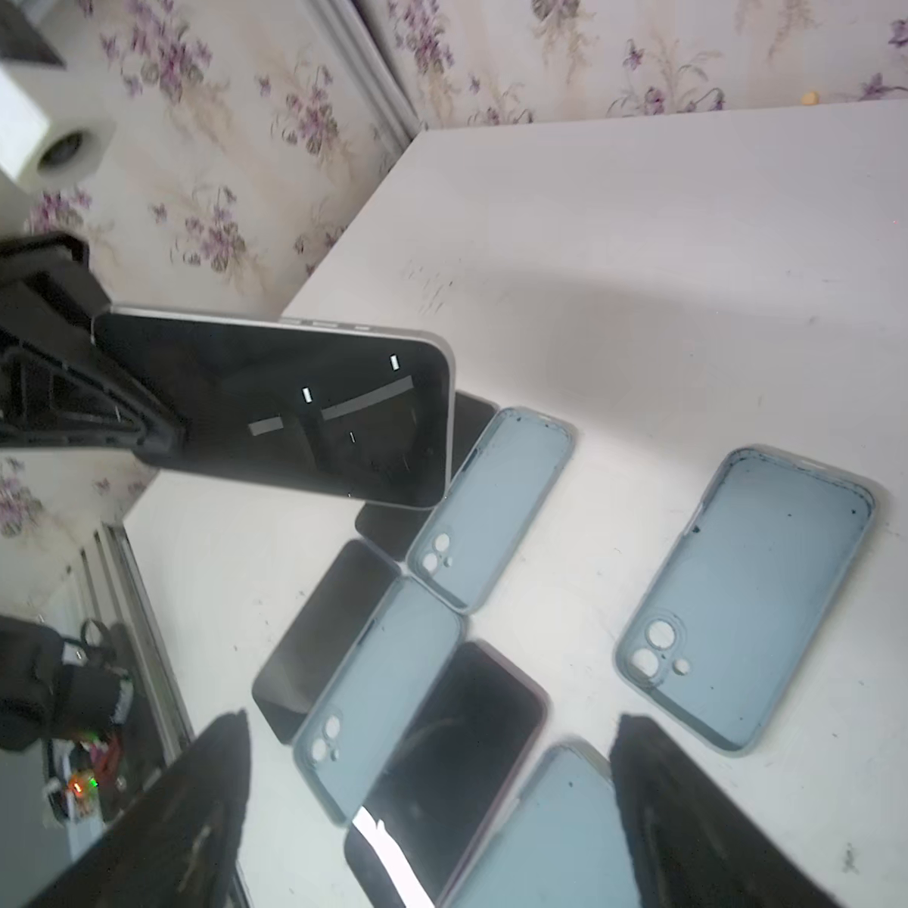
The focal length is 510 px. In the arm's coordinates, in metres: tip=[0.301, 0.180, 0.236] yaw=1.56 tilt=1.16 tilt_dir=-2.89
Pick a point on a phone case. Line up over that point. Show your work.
Phone case: pixel (726, 622)
Going straight down, the gripper lands at: (661, 801)
Gap right in the image ≈ 0.054 m
Gap up in the image ≈ 0.075 m
Image right, in the arm's axes = (cos(yaw), sin(yaw)) = (cos(1.56), sin(1.56)) = (0.011, 1.000)
Image up, in the arm's axes = (-sin(yaw), cos(yaw)) = (-1.000, 0.011)
Move = gap right · image right + gap up · image up = 0.054 · (0.011, 1.000) + 0.075 · (-1.000, 0.011) = (-0.074, 0.055) m
New position = tip + move = (0.301, 0.180) + (-0.074, 0.055) = (0.227, 0.235) m
Length of the move = √((-0.074)² + 0.055²) = 0.092 m
Lined up to begin with (within 0.02 m)? 0.092 ≥ 0.02, so no
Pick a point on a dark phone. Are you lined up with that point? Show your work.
Dark phone: pixel (322, 632)
Going straight down, the gripper lands at: (661, 801)
Gap right in the image ≈ -0.232 m
Gap up in the image ≈ 0.117 m
Image right, in the arm's axes = (cos(yaw), sin(yaw)) = (cos(1.56), sin(1.56)) = (0.011, 1.000)
Image up, in the arm's axes = (-sin(yaw), cos(yaw)) = (-1.000, 0.011)
Move = gap right · image right + gap up · image up = -0.232 · (0.011, 1.000) + 0.117 · (-1.000, 0.011) = (-0.120, -0.231) m
New position = tip + move = (0.301, 0.180) + (-0.120, -0.231) = (0.181, -0.051) m
Length of the move = √((-0.120)² + (-0.231)²) = 0.260 m
Lined up (within 0.02 m)? 0.260 ≥ 0.02, so no
